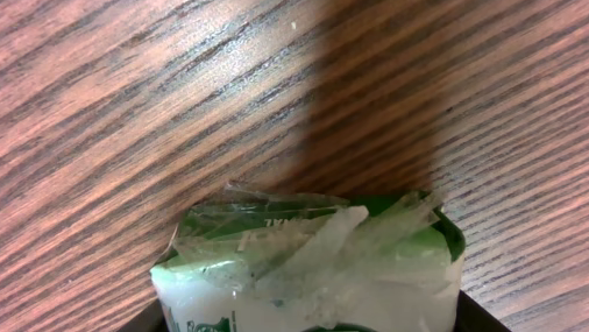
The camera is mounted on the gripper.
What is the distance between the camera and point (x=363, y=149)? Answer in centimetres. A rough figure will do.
I'd say 8 centimetres.

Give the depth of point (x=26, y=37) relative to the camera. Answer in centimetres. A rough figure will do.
Maybe 8 centimetres.

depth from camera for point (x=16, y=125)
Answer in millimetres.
The depth is 83 millimetres.

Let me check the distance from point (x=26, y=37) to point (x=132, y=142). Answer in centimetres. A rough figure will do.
I'd say 3 centimetres.

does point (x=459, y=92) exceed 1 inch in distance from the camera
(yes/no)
Yes.

